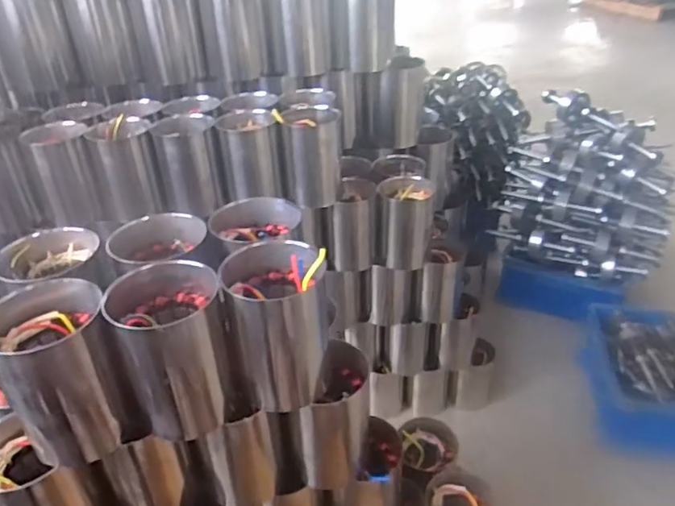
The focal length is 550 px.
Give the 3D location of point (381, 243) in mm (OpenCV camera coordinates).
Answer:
(73, -15, 902)

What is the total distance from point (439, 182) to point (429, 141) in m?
0.098

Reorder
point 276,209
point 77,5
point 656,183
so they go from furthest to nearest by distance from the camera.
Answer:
1. point 656,183
2. point 77,5
3. point 276,209

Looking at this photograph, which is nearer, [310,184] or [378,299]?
[310,184]

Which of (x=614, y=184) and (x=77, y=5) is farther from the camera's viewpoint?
(x=614, y=184)

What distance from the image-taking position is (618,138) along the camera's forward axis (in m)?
1.136

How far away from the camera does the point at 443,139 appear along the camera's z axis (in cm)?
114.1

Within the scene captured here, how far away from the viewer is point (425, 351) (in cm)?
105.3

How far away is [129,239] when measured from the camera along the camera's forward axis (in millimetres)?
547

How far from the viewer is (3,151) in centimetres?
76.0

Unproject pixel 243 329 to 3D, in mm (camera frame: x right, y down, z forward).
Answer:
(-81, 66, 473)

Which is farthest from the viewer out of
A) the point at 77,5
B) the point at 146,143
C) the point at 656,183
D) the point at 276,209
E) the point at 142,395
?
the point at 656,183

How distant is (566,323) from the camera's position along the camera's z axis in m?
1.245

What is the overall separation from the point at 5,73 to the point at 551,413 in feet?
4.320

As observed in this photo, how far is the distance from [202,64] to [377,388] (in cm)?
70.6

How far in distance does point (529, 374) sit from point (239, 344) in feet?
3.344

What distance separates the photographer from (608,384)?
42.08 inches

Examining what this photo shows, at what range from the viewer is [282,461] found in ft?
1.875

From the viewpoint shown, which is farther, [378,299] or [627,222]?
[627,222]

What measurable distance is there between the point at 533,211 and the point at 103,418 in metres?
1.018

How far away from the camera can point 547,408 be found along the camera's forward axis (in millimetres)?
1269

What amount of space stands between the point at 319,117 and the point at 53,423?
546 mm

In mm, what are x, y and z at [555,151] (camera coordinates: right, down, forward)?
(485, -225, 1223)
